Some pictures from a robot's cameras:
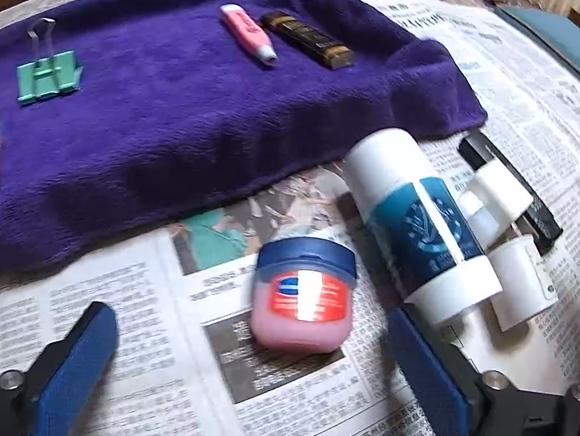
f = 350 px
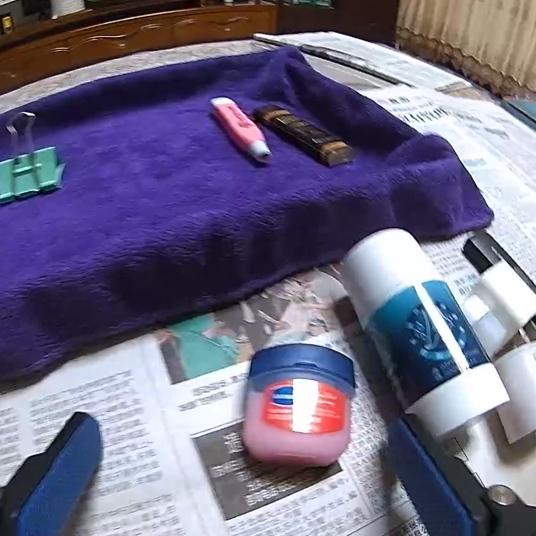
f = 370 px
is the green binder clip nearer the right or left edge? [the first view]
Left.
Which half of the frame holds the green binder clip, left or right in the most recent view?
Left.
